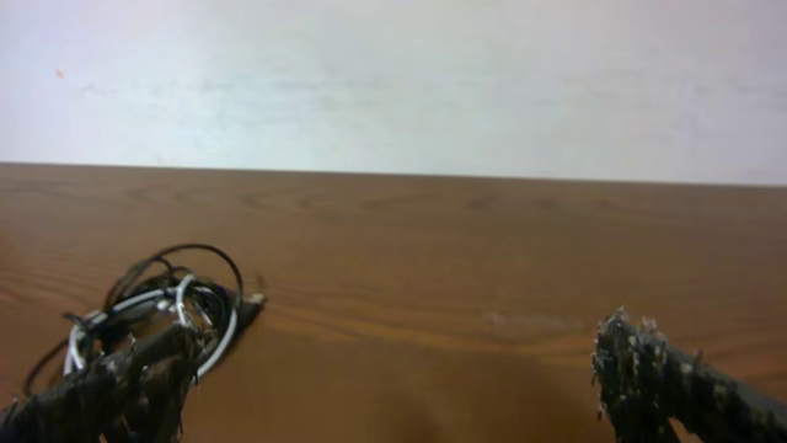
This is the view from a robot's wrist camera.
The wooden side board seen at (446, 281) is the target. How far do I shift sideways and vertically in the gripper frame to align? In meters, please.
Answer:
right 0.055 meters, down 0.150 meters
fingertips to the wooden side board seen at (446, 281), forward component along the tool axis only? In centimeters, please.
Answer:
26.6 centimeters
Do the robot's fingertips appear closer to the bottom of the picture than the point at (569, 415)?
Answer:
no
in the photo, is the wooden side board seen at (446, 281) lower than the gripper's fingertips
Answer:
no
